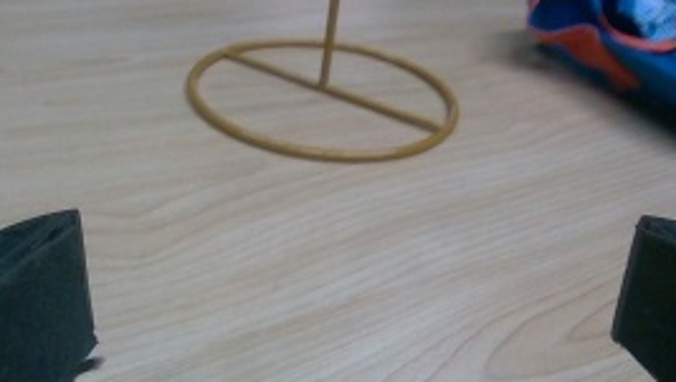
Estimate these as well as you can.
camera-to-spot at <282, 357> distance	169 mm
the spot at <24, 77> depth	304 mm
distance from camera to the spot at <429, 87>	362 mm
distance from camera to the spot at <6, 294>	64 mm
